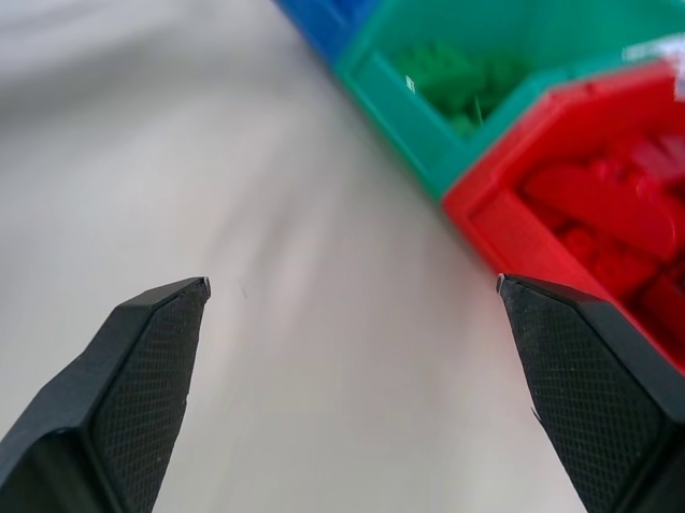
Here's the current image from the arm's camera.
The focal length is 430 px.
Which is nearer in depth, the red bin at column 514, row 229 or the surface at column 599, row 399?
the surface at column 599, row 399
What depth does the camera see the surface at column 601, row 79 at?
164mm
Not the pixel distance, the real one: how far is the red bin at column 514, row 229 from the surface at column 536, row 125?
44mm
